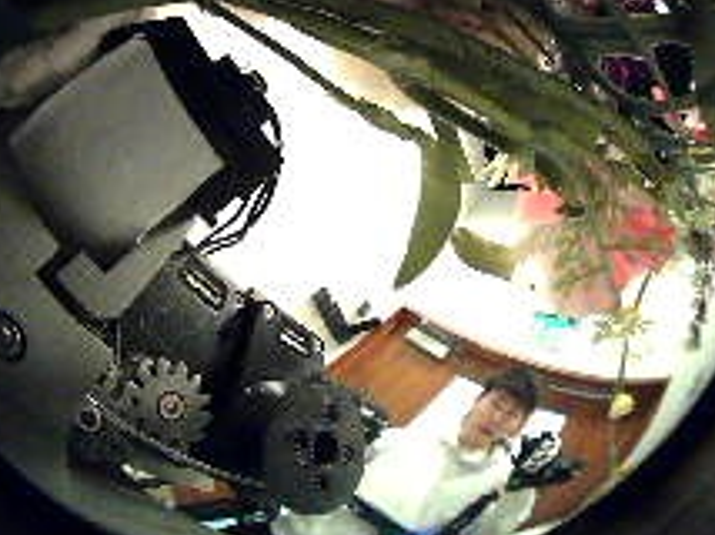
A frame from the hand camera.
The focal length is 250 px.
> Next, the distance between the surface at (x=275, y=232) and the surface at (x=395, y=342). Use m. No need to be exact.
about 1.01 metres
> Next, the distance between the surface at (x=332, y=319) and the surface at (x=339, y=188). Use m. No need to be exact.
about 0.73 metres
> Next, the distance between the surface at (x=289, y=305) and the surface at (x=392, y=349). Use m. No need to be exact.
about 0.69 metres
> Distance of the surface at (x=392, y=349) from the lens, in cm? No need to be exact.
about 167 centimetres
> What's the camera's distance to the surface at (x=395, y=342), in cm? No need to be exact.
about 169 centimetres
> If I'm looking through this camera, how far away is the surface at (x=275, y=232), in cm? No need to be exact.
about 119 centimetres
